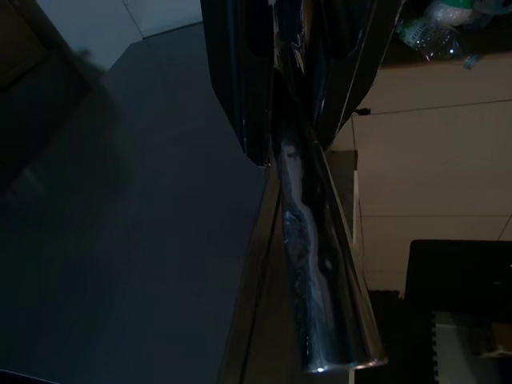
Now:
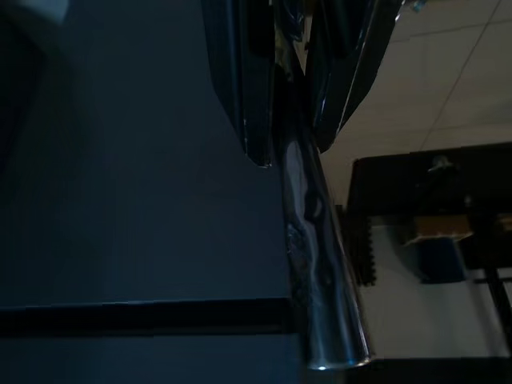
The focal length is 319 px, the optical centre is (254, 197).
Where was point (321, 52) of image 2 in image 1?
on the gripper
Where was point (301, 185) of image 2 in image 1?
moved
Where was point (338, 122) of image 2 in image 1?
on the gripper
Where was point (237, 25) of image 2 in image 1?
on the gripper
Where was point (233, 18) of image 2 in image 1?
on the gripper
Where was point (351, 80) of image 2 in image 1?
on the gripper
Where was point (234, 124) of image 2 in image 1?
on the gripper
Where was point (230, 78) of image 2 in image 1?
on the gripper
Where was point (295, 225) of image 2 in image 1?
on the gripper
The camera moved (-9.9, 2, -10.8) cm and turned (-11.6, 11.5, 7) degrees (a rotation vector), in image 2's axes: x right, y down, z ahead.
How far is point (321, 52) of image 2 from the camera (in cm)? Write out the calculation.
In image 1: it moves with the camera, so can't triangulate
Depth by eye: about 7.2 cm
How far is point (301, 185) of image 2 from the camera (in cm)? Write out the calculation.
In image 1: it moved, so can't triangulate
Depth by eye: about 7.8 cm
